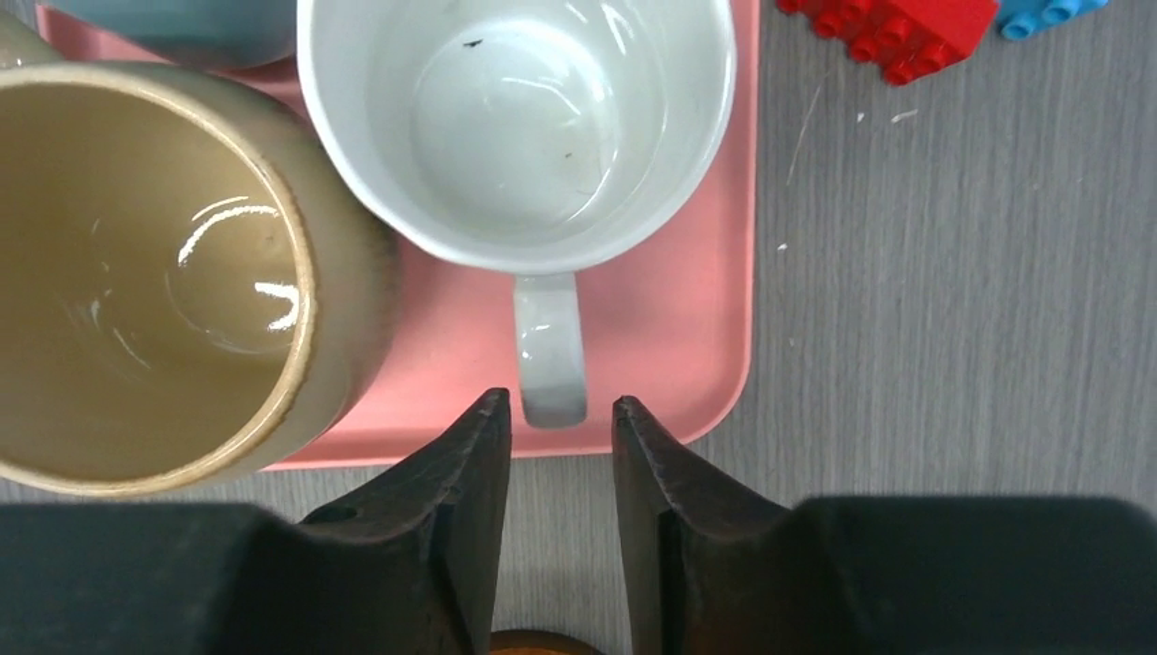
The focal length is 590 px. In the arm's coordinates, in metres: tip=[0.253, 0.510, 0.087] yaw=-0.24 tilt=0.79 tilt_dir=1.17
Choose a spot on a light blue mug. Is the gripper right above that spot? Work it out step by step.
Light blue mug: pixel (214, 34)
Where the gripper would land: (559, 406)
Error right in the picture ≈ -0.080 m
Error up in the picture ≈ 0.090 m
Picture right, in the arm's axes = (cos(yaw), sin(yaw)) = (cos(-0.24), sin(-0.24)) = (0.971, -0.238)
Picture up, in the arm's axes = (-sin(yaw), cos(yaw)) = (0.238, 0.971)
Move = error right × picture right + error up × picture up = -0.080 × (0.971, -0.238) + 0.090 × (0.238, 0.971) = (-0.056, 0.106) m
Goal = tip + move = (0.253, 0.510) + (-0.056, 0.106) = (0.197, 0.616) m
Distance to move = √((-0.056)² + 0.106²) = 0.120 m
Lined up (within 0.02 m)? 0.120 ≥ 0.02, so no
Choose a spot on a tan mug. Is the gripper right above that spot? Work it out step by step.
Tan mug: pixel (198, 258)
Where the gripper would land: (559, 406)
Error right in the picture ≈ -0.100 m
Error up in the picture ≈ 0.038 m
Picture right, in the arm's axes = (cos(yaw), sin(yaw)) = (cos(-0.24), sin(-0.24)) = (0.971, -0.238)
Picture up, in the arm's axes = (-sin(yaw), cos(yaw)) = (0.238, 0.971)
Move = error right × picture right + error up × picture up = -0.100 × (0.971, -0.238) + 0.038 × (0.238, 0.971) = (-0.088, 0.061) m
Goal = tip + move = (0.253, 0.510) + (-0.088, 0.061) = (0.165, 0.571) m
Distance to move = √((-0.088)² + 0.061²) = 0.107 m
Lined up (within 0.02 m)? 0.107 ≥ 0.02, so no
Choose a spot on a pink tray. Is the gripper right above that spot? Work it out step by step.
Pink tray: pixel (665, 299)
Where the gripper would land: (559, 406)
Error right in the picture ≈ 0.049 m
Error up in the picture ≈ 0.024 m
Picture right, in the arm's axes = (cos(yaw), sin(yaw)) = (cos(-0.24), sin(-0.24)) = (0.971, -0.238)
Picture up, in the arm's axes = (-sin(yaw), cos(yaw)) = (0.238, 0.971)
Move = error right × picture right + error up × picture up = 0.049 × (0.971, -0.238) + 0.024 × (0.238, 0.971) = (0.053, 0.012) m
Goal = tip + move = (0.253, 0.510) + (0.053, 0.012) = (0.306, 0.522) m
Distance to move = √(0.053² + 0.012²) = 0.054 m
Lined up (within 0.02 m)? 0.054 ≥ 0.02, so no
